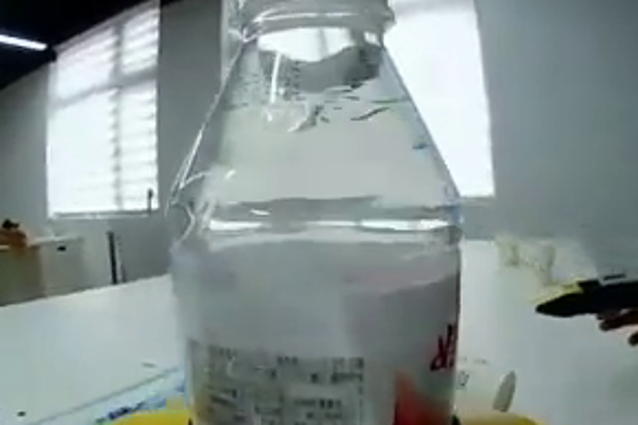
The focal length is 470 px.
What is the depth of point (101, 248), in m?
3.48
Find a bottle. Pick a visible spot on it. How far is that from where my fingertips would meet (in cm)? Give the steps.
Where the fingertips would meet: pixel (327, 374), depth ≈ 12.4 cm
Bottle: pixel (314, 202), depth ≈ 7.3 cm
Ahead = object depth - fingertip depth = 7.3 - 12.4 = -5.1 cm
Right of the fingertips ≈ -0.1 cm
Down from the fingertips ≈ -4.9 cm
Distance = sqrt(ahead^2 + right^2 + down^2) = sqrt((-5.1)^2 + (-0.1)^2 + (-4.9)^2) = 7.1 cm
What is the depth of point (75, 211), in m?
3.83
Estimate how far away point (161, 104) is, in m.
3.27
